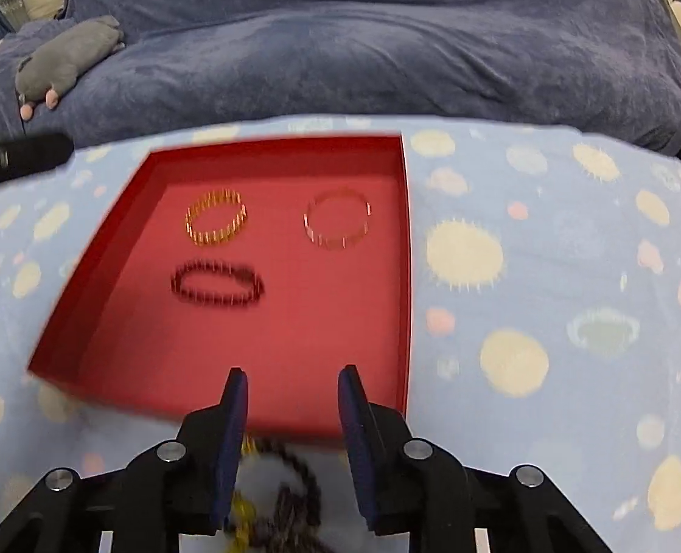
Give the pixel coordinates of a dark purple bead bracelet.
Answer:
[293, 545]

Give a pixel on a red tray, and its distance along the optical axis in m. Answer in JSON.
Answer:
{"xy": [95, 280], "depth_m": 0.257}

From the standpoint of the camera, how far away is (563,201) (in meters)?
0.30

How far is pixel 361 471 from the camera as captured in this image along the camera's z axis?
3.17 inches

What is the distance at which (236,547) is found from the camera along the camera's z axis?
162mm

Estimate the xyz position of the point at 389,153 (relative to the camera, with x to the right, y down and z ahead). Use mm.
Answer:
(44, -106, 313)

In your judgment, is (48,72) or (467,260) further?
(48,72)

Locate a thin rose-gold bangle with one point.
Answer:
(337,227)

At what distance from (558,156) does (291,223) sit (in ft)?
0.97

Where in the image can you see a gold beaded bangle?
(217, 224)

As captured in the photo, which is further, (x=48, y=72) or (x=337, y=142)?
(x=48, y=72)

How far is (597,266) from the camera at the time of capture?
10.19 inches

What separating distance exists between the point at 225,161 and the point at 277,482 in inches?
10.92

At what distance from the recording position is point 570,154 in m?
0.35

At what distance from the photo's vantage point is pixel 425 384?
0.714 ft

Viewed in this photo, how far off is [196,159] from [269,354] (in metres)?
0.21

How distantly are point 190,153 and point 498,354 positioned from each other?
312mm

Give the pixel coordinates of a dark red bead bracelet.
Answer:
[218,285]

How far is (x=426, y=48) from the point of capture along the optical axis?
699mm

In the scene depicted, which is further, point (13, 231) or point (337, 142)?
point (13, 231)

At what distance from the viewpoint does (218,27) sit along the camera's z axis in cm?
92.3

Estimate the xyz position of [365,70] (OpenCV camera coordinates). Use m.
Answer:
(0.065, -0.438, 0.721)
